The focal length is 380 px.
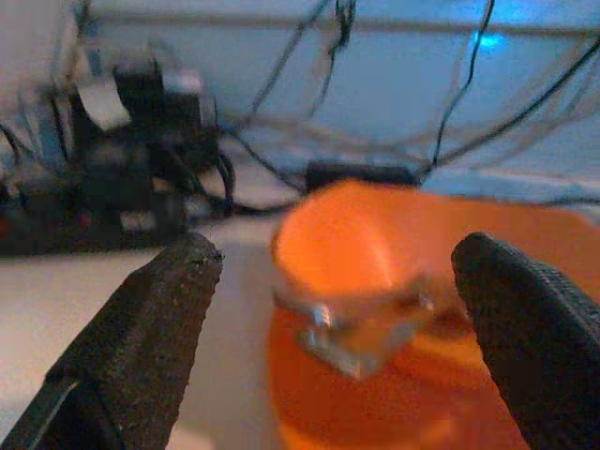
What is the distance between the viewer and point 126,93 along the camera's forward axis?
0.436 meters

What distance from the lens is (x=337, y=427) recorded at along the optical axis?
0.501 ft

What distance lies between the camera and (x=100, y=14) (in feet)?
1.691

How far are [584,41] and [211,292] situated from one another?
0.485 m

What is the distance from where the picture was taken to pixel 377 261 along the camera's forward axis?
0.259 metres

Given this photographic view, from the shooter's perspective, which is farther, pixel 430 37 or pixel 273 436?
pixel 430 37

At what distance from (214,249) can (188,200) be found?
0.304 meters

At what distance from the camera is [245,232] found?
1.149ft

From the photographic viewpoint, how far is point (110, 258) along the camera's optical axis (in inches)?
11.62

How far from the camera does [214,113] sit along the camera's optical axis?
49.6 cm

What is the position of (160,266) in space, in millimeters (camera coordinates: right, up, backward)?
(-31, -9, -80)

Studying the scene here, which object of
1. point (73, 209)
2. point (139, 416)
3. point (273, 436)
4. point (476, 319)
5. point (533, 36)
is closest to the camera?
point (139, 416)

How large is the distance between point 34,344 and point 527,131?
1.678 ft

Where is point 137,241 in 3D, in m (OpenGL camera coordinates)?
(-0.132, -0.012, -0.296)

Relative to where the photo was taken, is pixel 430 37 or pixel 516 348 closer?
pixel 516 348

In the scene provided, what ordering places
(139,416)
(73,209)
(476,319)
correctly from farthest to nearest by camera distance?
(73,209)
(476,319)
(139,416)

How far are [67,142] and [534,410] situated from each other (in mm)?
561

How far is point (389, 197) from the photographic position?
0.275m

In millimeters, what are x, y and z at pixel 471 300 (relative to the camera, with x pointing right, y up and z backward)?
(40, -18, -91)

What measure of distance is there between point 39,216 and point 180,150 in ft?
0.626

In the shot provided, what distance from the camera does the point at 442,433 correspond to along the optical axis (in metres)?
0.155

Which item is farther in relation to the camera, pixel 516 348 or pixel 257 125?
pixel 257 125

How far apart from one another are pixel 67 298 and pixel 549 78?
506 mm
